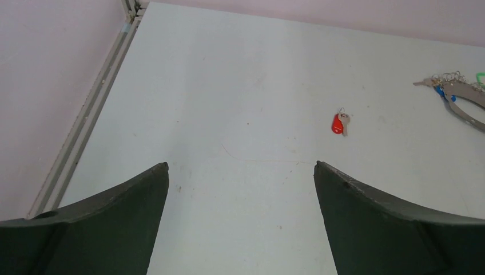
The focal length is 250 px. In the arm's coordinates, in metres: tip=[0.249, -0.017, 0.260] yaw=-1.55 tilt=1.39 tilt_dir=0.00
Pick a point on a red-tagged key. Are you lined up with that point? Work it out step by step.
Red-tagged key: at (337, 126)
Spot straight below the gripper: (229, 233)
Offset right in the picture ≈ 0.205 m
Offset up in the picture ≈ 0.196 m
Picture right, in the arm's axes = (cos(yaw), sin(yaw)) = (cos(-1.55), sin(-1.55)) = (0.021, -1.000)
Picture up, in the arm's axes = (-sin(yaw), cos(yaw)) = (1.000, 0.021)
Move = offset right × picture right + offset up × picture up = 0.205 × (0.021, -1.000) + 0.196 × (1.000, 0.021) = (0.200, -0.201) m
Goal = tip + move = (0.249, -0.017) + (0.200, -0.201) = (0.449, -0.218) m
Distance to move = √(0.200² + (-0.201)²) = 0.284 m
Lined up (within 0.02 m)? 0.284 ≥ 0.02, so no
